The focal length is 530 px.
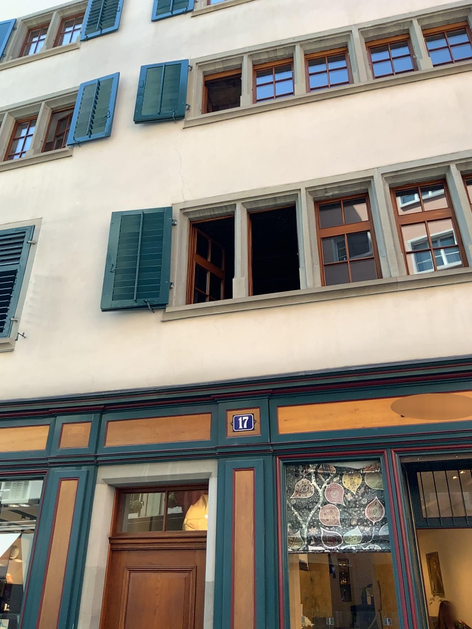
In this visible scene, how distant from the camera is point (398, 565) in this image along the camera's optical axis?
3.99 meters

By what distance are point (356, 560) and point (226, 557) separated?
106 cm

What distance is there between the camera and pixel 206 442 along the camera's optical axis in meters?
4.85

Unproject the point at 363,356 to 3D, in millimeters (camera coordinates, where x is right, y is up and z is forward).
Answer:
(1169, -400, 4844)

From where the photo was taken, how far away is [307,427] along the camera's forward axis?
4.65m

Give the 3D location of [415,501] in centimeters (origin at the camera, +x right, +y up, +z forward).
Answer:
(143, -151, 420)

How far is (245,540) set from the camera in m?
4.34

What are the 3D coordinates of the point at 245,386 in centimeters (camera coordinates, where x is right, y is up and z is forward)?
(8, -68, 488)

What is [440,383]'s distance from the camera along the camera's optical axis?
445 centimetres

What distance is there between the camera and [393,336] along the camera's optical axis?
480 cm

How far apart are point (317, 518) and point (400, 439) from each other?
0.97m

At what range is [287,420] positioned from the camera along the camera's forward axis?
15.5ft

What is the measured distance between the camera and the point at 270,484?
4.55m

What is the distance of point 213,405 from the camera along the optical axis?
4.93 meters
